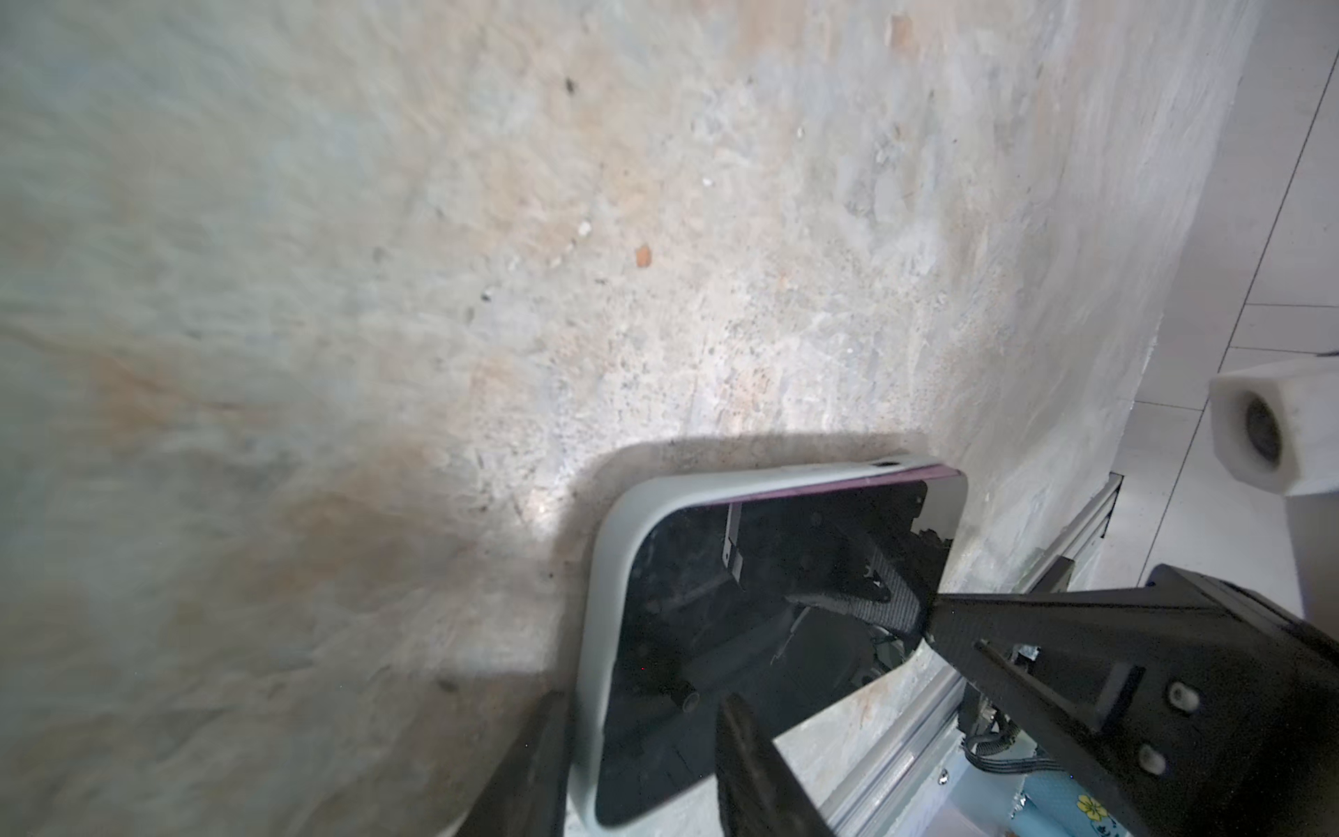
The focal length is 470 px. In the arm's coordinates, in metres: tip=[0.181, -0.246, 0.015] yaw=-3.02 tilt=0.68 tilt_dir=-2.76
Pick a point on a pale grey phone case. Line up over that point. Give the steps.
Pale grey phone case: at (605, 616)
Spot straight below the gripper: (642, 717)
Gap right in the picture ≈ -0.008 m
Gap up in the picture ≈ 0.025 m
Picture right, in the arm's axes = (cos(yaw), sin(yaw)) = (cos(-3.02), sin(-3.02)) = (-0.993, -0.121)
Picture up, in the arm's axes = (-sin(yaw), cos(yaw)) = (0.121, -0.993)
Move = gap right · picture right + gap up · picture up = -0.008 · (-0.993, -0.121) + 0.025 · (0.121, -0.993) = (0.011, -0.024) m
Goal = tip + move = (0.181, -0.246) + (0.011, -0.024) = (0.192, -0.270) m
Distance to move = √(0.011² + (-0.024)²) = 0.026 m
Lined up before moving (within 0.02 m)? 0.026 ≥ 0.02, so no
